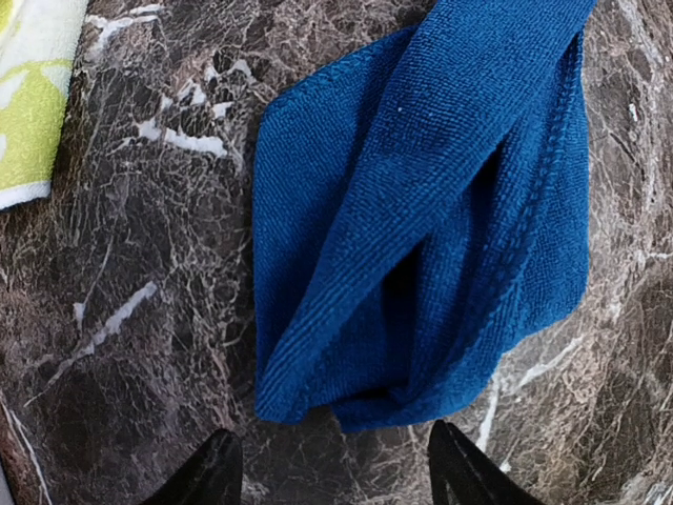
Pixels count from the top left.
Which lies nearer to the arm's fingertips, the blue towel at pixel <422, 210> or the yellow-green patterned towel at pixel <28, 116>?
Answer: The blue towel sits closer.
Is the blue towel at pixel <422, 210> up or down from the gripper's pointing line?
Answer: It's up.
